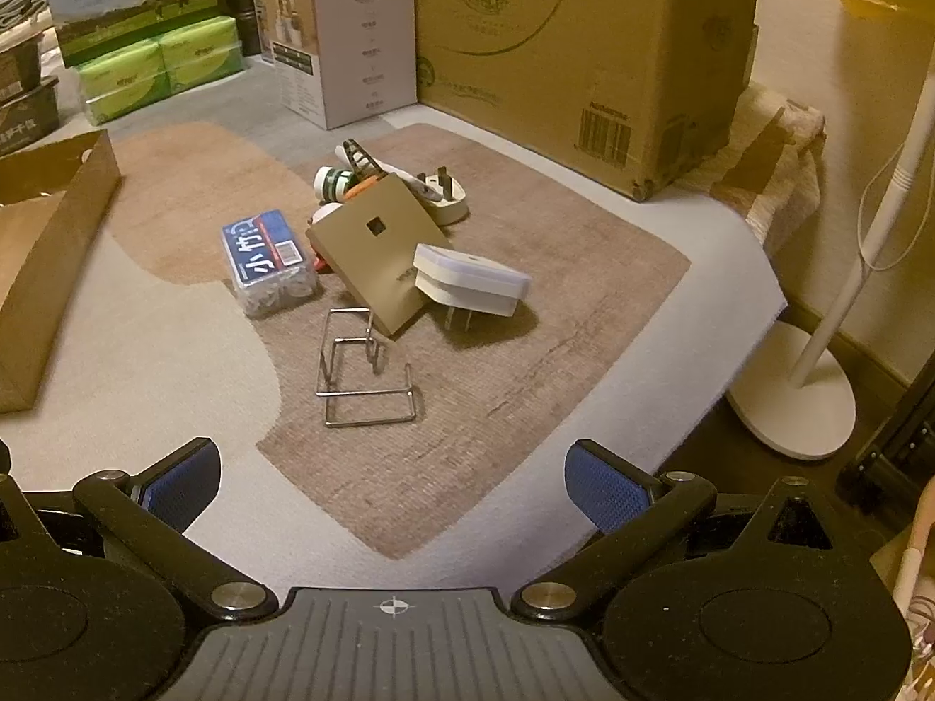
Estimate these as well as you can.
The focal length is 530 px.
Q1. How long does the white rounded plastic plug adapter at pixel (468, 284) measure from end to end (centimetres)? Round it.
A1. Estimated 7 cm.

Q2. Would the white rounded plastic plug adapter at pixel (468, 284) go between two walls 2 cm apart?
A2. No

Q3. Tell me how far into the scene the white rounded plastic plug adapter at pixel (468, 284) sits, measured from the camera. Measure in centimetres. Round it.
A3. I'd estimate 31 cm.

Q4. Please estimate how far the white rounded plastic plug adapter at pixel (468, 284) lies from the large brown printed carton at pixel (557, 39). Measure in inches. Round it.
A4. The distance is about 11 in.

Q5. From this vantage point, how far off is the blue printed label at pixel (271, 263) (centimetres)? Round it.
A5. Depth: 36 cm.

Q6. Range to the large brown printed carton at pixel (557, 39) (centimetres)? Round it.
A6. The large brown printed carton at pixel (557, 39) sits about 43 cm away.

